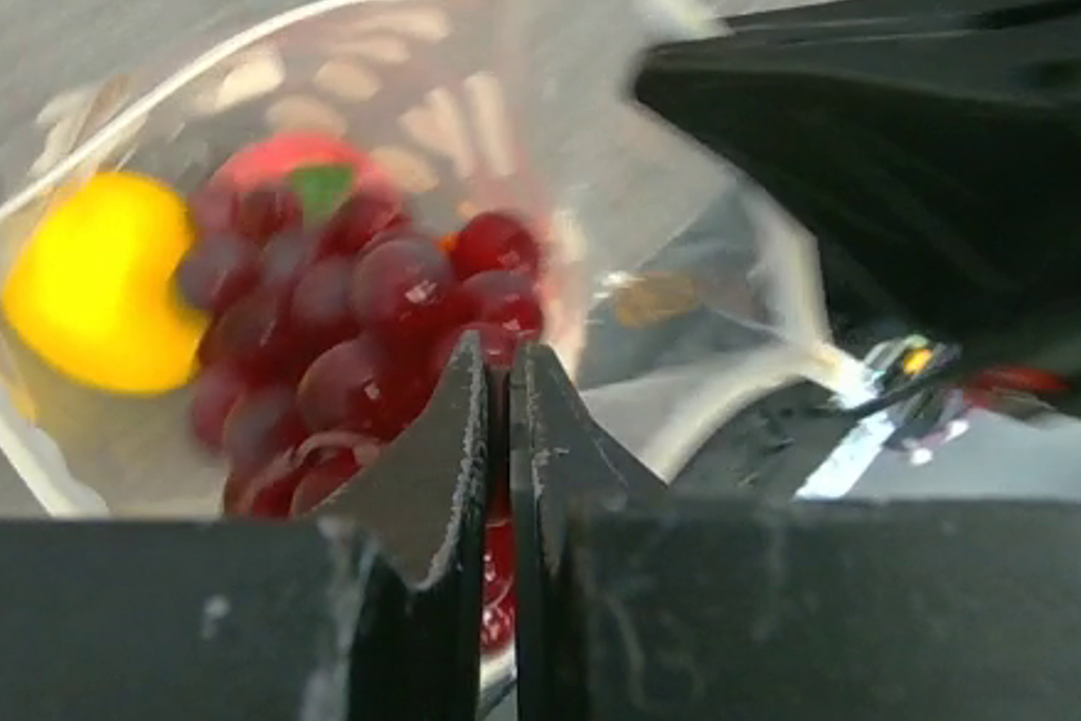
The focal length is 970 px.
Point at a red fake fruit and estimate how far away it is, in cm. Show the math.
Position in the image: (498, 298)
Endpoints: (458, 294), (541, 308)
Apparent span = √((541 - 458)² + (308 - 294)²) = 84 px
Physical span ≈ 1.6 cm
Depth = focal length × physical span / apparent span = 970 × 1.6 / 84 = 18.5 cm
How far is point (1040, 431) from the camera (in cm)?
60.7
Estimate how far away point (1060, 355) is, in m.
0.16
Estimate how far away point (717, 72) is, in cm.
17.8
